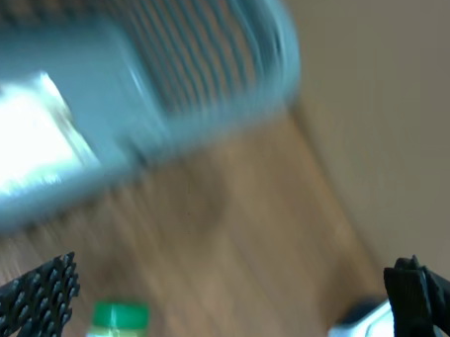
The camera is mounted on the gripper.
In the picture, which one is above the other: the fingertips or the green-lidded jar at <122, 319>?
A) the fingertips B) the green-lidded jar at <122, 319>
A
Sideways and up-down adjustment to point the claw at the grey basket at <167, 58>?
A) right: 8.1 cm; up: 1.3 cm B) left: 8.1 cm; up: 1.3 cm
B
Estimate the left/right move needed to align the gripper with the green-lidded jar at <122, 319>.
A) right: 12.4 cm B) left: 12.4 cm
B
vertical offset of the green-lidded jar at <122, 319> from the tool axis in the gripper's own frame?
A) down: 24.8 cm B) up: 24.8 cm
A
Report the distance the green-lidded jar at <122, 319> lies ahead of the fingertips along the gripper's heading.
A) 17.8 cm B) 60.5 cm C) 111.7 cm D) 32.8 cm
A
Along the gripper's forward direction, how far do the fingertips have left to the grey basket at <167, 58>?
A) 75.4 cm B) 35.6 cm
B
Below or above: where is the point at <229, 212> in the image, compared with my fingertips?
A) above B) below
A
